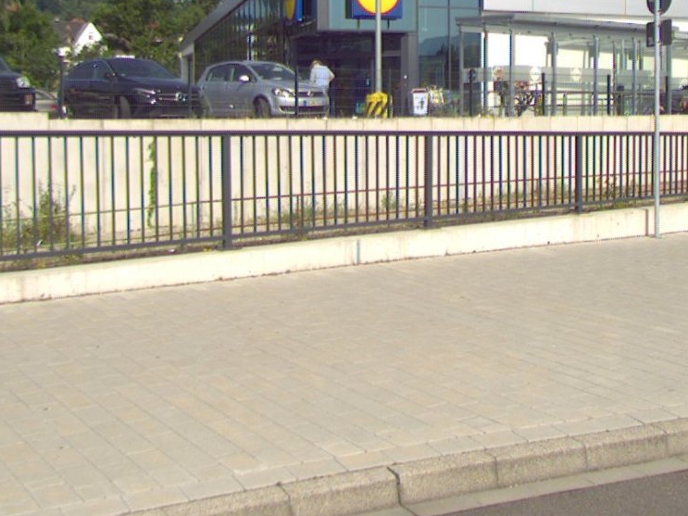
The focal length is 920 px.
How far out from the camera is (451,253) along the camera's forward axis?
9.81 meters

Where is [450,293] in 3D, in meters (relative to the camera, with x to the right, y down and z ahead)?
(0.90, 0.28, 7.78)

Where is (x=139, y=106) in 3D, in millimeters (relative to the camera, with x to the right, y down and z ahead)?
(-3857, -2746, 17185)

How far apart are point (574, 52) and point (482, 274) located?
95.1 feet

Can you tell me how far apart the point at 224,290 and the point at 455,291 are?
76.5 inches

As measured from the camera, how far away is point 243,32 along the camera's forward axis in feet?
146

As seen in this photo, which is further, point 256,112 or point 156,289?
point 256,112

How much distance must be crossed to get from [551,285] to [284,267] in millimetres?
2444

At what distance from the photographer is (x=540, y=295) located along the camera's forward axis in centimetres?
777

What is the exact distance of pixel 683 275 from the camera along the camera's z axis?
886 cm

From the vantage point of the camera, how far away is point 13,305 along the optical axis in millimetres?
7108

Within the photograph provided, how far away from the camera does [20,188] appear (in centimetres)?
1588

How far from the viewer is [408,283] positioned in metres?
8.16

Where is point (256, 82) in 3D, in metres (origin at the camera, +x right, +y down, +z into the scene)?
(-2.06, -3.95, 21.31)

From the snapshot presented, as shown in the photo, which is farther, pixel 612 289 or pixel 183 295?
pixel 612 289

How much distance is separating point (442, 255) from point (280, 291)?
246cm

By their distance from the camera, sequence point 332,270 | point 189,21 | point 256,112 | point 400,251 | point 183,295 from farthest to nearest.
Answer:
1. point 189,21
2. point 256,112
3. point 400,251
4. point 332,270
5. point 183,295

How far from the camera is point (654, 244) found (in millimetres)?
10852

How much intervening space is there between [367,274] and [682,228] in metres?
5.68

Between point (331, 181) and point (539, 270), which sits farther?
point (331, 181)

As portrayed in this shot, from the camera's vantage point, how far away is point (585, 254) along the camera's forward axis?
32.4 ft

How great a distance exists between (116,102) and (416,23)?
728 inches

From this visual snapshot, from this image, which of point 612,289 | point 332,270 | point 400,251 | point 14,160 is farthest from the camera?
point 14,160
